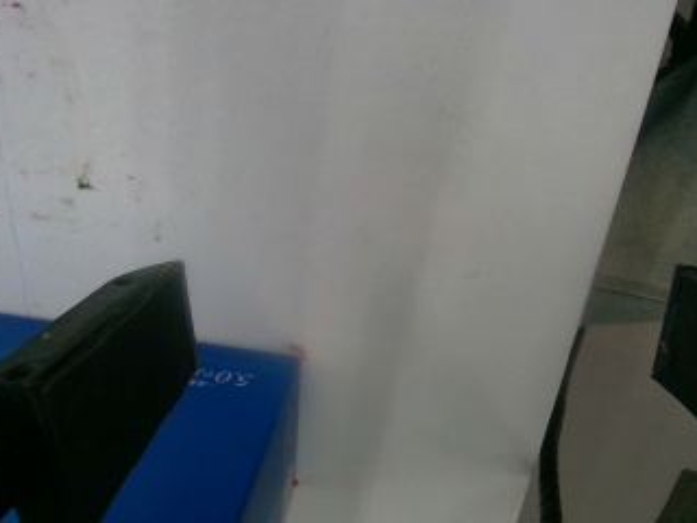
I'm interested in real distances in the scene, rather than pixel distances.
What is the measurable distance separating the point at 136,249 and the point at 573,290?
0.23 metres

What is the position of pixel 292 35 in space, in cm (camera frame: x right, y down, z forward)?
(-2.4, -9.8, 20.6)

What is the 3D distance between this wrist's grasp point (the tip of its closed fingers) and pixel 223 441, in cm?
13.0

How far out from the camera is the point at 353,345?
0.26 meters

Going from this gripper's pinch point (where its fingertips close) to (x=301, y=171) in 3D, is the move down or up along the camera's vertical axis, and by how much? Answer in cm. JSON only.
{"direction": "up", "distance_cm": 5.0}

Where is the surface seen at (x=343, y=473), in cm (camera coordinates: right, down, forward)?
(-0.3, 13.0, 28.9)

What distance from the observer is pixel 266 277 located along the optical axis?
24.8 centimetres

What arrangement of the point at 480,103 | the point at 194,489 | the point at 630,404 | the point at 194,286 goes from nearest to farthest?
the point at 194,489, the point at 480,103, the point at 194,286, the point at 630,404

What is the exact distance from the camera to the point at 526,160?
0.21m

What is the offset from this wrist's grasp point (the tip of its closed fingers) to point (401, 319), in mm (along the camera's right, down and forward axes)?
(12, 23, 135)

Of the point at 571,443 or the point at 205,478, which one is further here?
the point at 571,443

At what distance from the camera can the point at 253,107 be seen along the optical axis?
0.22m

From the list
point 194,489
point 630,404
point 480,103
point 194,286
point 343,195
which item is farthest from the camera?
point 630,404

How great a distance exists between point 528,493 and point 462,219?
19.9cm

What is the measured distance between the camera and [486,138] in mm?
212

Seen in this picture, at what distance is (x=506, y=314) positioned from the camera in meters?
0.24

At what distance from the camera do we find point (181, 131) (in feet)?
0.74

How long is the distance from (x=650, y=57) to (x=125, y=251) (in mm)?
263

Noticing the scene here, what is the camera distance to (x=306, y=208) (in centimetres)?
23.2

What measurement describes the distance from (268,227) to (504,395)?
0.16 meters

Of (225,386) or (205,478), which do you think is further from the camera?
(225,386)

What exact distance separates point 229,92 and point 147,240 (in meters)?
0.09

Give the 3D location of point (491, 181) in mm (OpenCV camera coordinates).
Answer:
(67, -37, 218)

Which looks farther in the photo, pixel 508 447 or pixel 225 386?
pixel 508 447

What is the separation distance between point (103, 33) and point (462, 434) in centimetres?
27.2

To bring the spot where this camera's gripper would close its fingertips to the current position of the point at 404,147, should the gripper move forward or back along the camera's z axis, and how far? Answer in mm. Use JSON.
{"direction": "forward", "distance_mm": 104}

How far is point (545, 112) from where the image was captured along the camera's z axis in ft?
0.67
